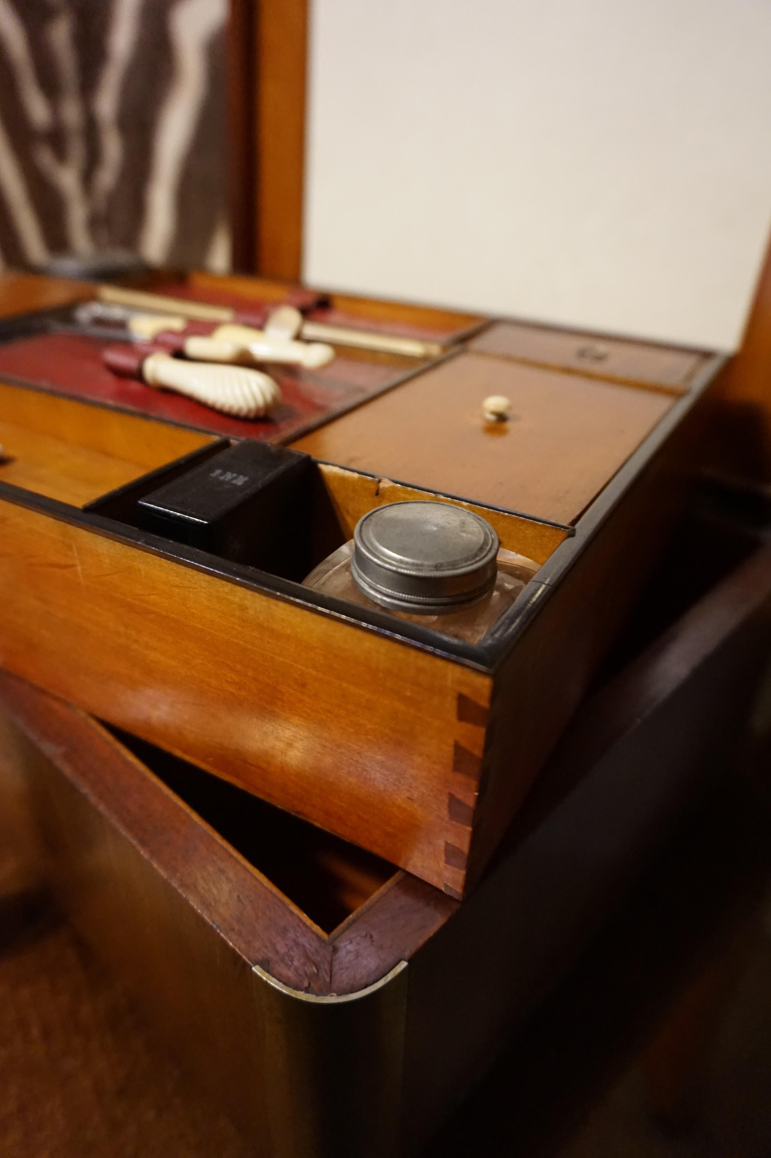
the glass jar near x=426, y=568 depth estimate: 28 centimeters.
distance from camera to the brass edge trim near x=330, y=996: 26 centimeters.
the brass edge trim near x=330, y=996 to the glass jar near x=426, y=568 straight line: 12 centimeters.
